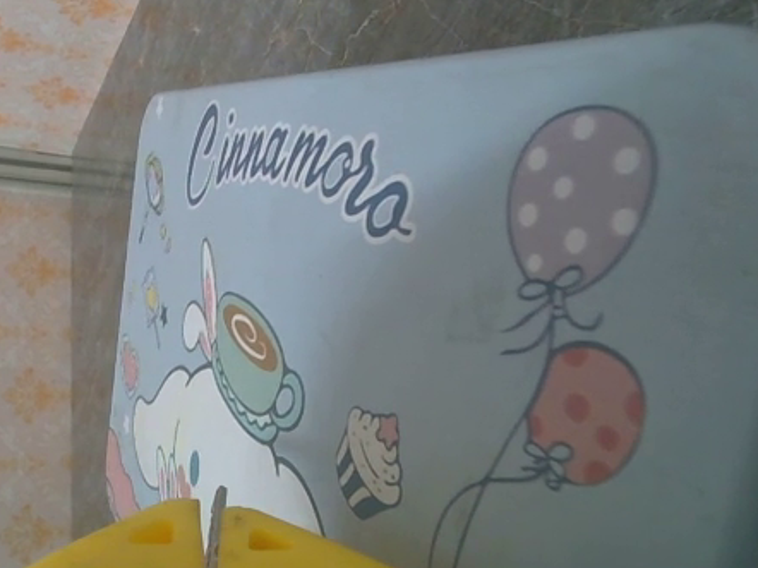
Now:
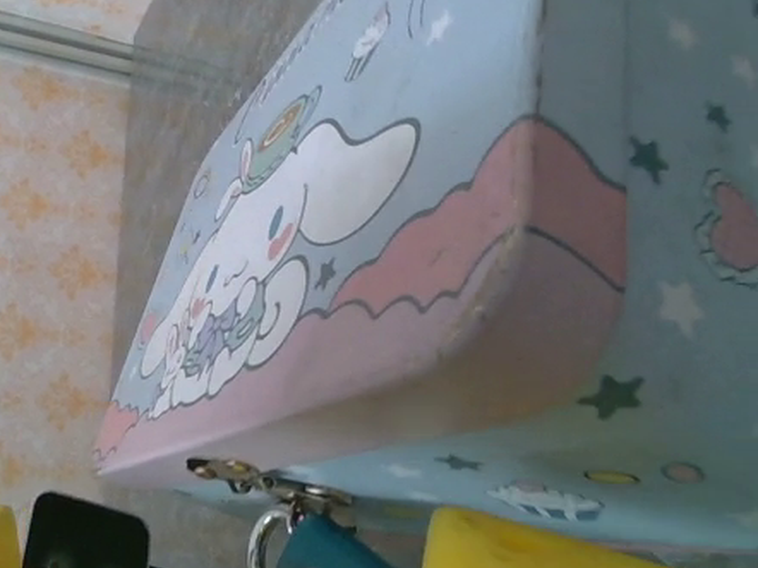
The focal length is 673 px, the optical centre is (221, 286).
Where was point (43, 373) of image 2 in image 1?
[4, 506]
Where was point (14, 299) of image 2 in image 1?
out of view
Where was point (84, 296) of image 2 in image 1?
[42, 419]
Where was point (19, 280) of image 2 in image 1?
out of view
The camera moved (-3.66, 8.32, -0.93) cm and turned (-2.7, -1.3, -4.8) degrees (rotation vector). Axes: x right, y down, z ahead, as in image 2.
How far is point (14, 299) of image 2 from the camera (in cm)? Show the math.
Same point in image 1: out of view, so can't triangulate
Estimated depth ≈ 71.4 cm
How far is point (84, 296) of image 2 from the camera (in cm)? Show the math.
Same point in image 1: (42, 419)
Lens distortion: small
Without the rotation = (42, 419) rotated by (2.7, 1.3, 4.8) degrees = (51, 371)
Shift in y = 371 − 296 = 75 px
Pixels from centre = 371 − 286 = 85 px
Depth = (focal length × move down − pixels from centre × move ahead) / shift = (673 × 8.32 − 85 × (-0.93)) / 75 = (5599.36 − (-79.05)) / 75 = 5678.41 / 75 = 75.7 cm
